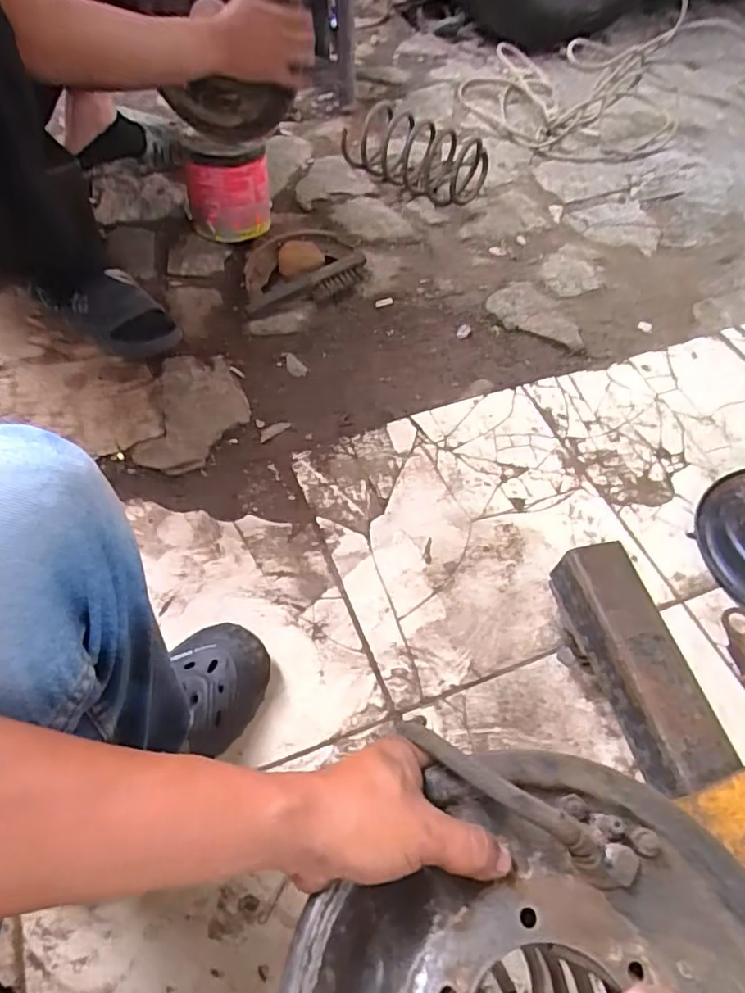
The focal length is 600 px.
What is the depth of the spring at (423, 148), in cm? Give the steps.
Edge pixels: (344, 128), (485, 183)
Real size: about 32.7 cm
Apparent size = sqrt((485 - 344)^2 + (183 - 128)^2) = 151 px
Distance from the camera = focal length * real size / apparent size = 600 * 32.7 / 151 = 129.9 cm
